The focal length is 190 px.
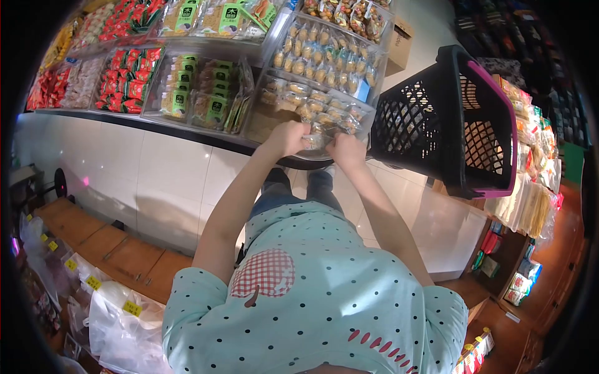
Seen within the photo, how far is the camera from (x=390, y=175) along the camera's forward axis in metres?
1.581

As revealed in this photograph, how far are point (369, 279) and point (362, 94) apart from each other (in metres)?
0.470

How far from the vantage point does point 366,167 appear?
1.239ft

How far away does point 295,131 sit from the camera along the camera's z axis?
37.5 cm

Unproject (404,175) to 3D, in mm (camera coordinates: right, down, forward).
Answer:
(939, -175, 1618)

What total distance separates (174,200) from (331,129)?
4.161ft

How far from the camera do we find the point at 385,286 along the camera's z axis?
190 mm

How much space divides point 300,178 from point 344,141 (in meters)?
0.979

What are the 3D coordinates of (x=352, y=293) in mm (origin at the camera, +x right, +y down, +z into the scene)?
(52, 106, 184)

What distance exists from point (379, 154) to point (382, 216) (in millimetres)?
391

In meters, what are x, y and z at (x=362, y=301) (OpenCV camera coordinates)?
(0.063, 0.115, 0.178)

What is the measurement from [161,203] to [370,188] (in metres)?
1.441

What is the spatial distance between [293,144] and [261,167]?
8.6 cm

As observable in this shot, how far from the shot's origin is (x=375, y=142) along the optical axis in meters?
0.681

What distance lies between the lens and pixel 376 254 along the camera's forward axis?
22.6 cm

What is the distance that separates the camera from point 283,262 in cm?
19.5

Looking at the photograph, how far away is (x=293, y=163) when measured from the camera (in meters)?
0.575

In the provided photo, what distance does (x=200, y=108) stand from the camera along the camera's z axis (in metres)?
0.407
